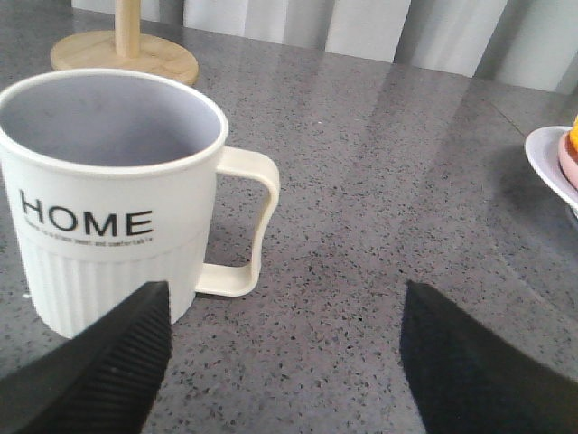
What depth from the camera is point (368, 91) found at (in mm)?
504

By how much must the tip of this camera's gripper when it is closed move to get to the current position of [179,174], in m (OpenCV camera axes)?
(-0.040, -0.044, 0.038)

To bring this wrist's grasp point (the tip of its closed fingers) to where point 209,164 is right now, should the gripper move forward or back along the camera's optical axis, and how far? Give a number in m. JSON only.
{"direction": "forward", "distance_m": 0.050}

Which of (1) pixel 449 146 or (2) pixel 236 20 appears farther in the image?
(2) pixel 236 20

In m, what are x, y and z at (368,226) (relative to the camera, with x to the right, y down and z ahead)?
(0.052, 0.013, 0.305)

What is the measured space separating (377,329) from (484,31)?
51.0cm

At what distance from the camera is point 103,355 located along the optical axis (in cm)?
8.4

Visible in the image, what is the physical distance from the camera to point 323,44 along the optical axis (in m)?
0.599

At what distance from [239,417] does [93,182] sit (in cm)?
11.3

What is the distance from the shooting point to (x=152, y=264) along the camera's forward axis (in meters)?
0.174

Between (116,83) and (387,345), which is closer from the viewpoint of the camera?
(116,83)

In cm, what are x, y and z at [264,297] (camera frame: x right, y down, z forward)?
(-1.5, 4.8, 23.8)

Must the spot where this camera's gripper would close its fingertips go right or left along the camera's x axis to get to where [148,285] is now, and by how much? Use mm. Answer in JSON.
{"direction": "left", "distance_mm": 38}

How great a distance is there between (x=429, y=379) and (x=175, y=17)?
1.852 feet

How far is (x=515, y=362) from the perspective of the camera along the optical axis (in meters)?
0.075

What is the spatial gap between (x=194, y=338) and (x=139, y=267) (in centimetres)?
5.7

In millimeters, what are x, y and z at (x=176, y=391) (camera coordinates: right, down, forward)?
(-49, 78, 190)

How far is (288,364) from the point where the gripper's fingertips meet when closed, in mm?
101

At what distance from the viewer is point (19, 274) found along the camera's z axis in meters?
0.221

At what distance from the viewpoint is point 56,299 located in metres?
0.180

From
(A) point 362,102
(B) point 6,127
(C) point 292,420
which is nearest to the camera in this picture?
(B) point 6,127

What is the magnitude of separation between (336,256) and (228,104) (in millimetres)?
205

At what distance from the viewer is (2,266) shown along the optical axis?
0.731 feet

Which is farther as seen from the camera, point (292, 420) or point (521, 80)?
point (521, 80)

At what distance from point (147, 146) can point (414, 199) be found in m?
0.210

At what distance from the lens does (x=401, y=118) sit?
0.462m

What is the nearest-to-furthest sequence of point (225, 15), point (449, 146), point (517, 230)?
point (517, 230), point (449, 146), point (225, 15)
